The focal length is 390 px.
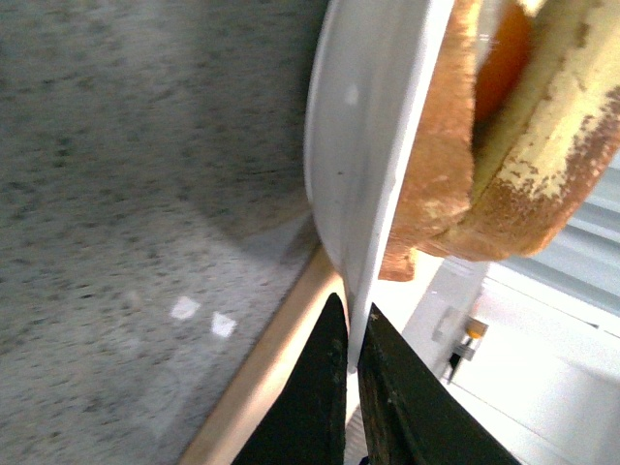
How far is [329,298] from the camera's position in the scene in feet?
0.310

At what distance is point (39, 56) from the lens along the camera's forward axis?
0.232 feet

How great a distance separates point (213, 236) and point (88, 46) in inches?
2.54

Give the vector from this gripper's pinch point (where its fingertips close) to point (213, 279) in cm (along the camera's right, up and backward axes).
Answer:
(-4.4, 0.4, -3.4)

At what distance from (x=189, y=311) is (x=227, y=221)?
0.034 meters

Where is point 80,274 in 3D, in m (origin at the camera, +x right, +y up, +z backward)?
(-0.057, -0.009, -0.096)

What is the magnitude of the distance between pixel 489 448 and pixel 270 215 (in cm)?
10.7

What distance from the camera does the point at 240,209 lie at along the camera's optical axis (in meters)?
0.132

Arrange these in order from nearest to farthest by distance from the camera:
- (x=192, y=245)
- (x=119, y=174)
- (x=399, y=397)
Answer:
(x=399, y=397) → (x=119, y=174) → (x=192, y=245)

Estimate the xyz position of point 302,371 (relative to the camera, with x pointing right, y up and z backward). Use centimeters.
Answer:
(-0.1, -2.5, -7.2)

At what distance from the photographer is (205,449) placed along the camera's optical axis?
17.5 centimetres

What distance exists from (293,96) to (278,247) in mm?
61

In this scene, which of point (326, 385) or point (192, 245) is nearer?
point (326, 385)

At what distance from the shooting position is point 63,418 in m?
0.110

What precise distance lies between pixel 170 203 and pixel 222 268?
0.037 metres

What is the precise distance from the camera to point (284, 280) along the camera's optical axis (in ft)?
0.579

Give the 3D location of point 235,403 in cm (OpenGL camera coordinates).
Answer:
(-3.4, -7.7, -17.9)

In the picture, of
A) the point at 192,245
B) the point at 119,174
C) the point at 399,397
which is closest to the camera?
the point at 399,397

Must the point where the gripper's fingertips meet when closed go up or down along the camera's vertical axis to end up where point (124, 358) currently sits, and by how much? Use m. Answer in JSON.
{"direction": "down", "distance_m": 0.019}

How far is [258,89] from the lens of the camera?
11.6 centimetres

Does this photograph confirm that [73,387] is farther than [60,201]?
Yes

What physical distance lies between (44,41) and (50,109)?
12 millimetres

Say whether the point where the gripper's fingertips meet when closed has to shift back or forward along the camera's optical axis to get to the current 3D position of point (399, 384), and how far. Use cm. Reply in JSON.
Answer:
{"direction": "back", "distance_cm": 3.3}

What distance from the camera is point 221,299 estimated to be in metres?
0.145

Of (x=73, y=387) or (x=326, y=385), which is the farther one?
(x=73, y=387)

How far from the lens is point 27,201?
0.080 m

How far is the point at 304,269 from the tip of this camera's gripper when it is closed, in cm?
8.6
